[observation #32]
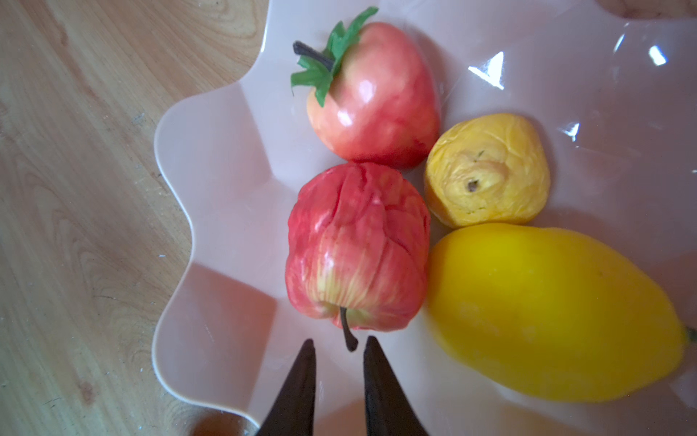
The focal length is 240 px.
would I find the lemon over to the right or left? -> right
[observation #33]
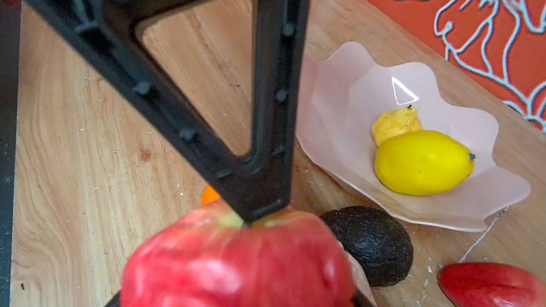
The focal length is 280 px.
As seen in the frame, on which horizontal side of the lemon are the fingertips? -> left
